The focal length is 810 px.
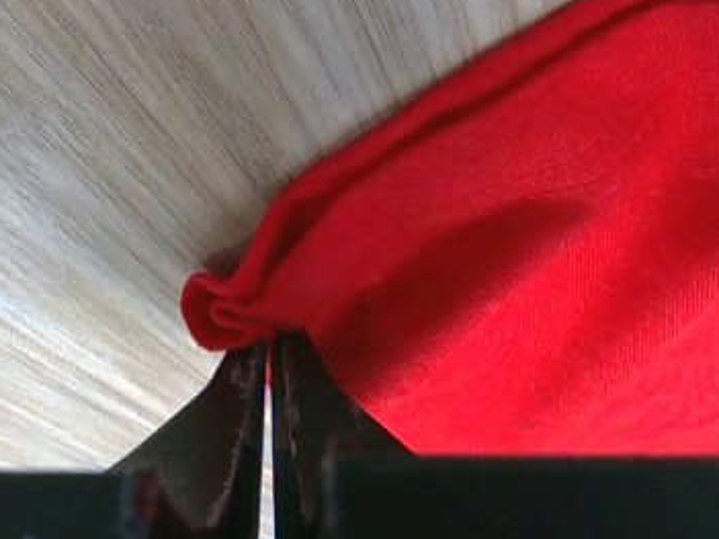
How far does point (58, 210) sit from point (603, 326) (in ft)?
0.343

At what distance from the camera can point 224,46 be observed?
0.091 metres

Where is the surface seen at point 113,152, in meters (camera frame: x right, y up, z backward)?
(-0.032, 0.015, -0.102)

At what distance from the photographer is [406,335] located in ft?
0.477

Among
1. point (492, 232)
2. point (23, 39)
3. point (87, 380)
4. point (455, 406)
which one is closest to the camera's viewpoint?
point (23, 39)

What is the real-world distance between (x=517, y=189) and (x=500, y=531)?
0.095m

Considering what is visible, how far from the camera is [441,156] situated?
0.115 meters

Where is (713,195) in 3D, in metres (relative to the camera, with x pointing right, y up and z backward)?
(0.055, 0.012, -0.130)

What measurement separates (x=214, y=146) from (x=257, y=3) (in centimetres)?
2.4

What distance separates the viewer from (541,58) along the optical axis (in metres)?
0.103

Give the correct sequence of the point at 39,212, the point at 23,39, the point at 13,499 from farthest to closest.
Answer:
the point at 39,212
the point at 23,39
the point at 13,499

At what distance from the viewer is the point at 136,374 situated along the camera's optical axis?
0.511 ft

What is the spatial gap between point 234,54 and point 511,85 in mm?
37

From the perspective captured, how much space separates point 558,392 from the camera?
182mm

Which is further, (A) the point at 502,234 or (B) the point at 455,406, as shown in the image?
(B) the point at 455,406

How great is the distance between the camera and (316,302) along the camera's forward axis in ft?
0.446

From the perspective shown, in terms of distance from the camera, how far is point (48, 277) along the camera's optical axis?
0.123 metres

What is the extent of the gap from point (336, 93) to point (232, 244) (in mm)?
34

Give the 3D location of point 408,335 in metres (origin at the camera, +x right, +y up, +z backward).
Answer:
(0.009, -0.012, -0.145)

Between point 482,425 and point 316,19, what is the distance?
4.93 inches

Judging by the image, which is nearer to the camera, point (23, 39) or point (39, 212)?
point (23, 39)

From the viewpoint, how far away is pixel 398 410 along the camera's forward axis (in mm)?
174

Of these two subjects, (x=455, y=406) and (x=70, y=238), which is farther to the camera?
(x=455, y=406)
